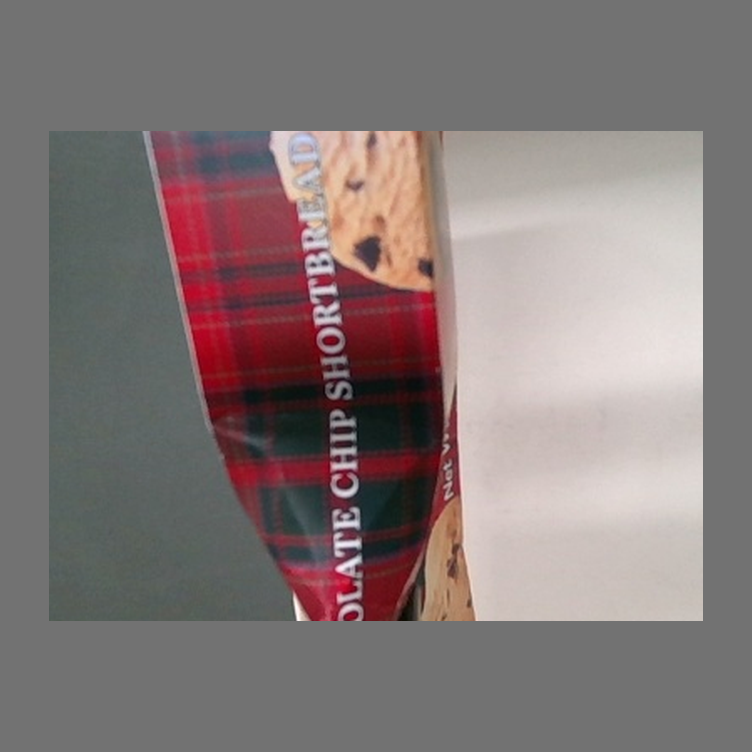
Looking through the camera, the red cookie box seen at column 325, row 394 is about 98 mm away.
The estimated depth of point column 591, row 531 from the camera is 289 mm.
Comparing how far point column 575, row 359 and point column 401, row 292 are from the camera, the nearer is point column 401, row 292.
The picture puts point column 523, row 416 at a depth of 294 mm.
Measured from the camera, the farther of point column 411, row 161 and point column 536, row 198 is point column 536, row 198.
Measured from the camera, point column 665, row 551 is 281 mm away.
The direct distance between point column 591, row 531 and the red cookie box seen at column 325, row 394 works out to 229 mm.
